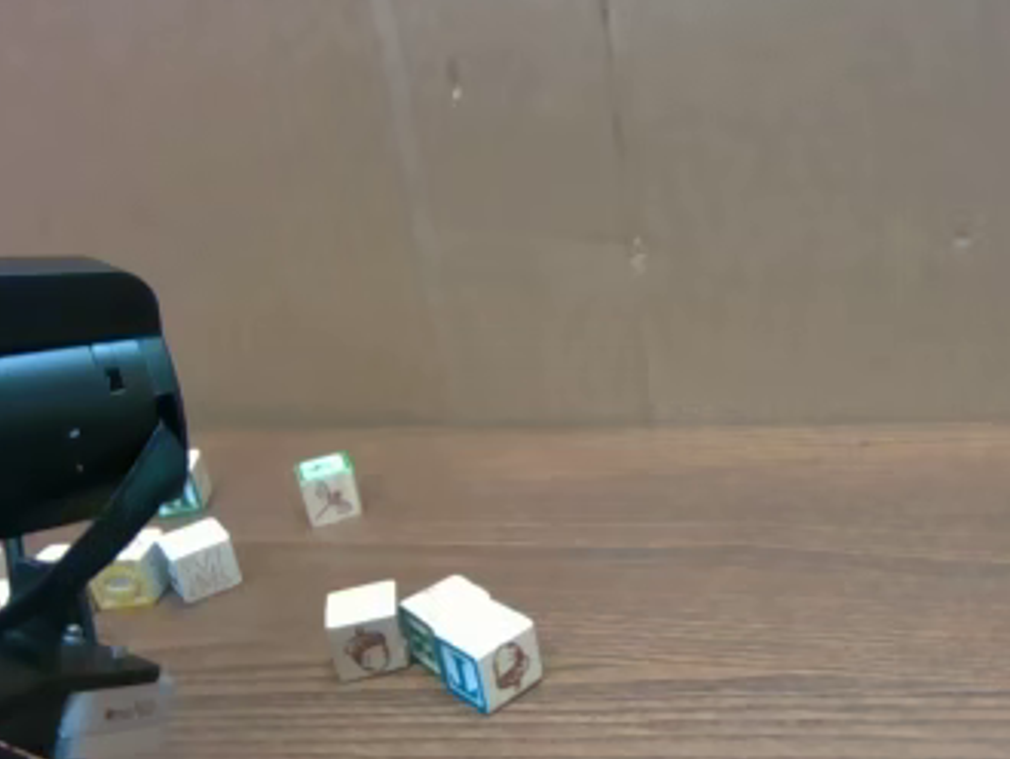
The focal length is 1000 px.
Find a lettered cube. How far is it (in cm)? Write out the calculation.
Position in the image: (488, 644)
Edge pixels: (457, 606), (517, 695)
Apparent size = √((517 - 457)² + (695 - 606)²) = 107 px
True size ≈ 4.5 cm
Depth = focal length · true size / apparent size = 1000 · 4.5 / 107 = 42.1 cm
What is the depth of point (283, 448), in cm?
69.2
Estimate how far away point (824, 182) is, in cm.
56.8
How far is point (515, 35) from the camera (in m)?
0.575
